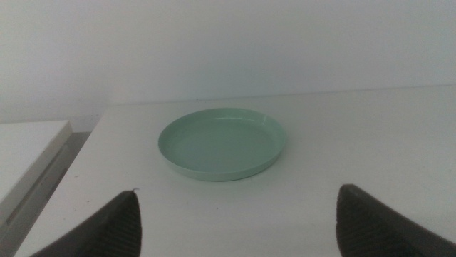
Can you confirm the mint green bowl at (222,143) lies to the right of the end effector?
no

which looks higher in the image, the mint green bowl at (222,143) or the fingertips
the mint green bowl at (222,143)

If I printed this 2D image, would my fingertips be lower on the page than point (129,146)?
yes

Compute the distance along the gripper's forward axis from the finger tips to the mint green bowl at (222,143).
34.2 centimeters

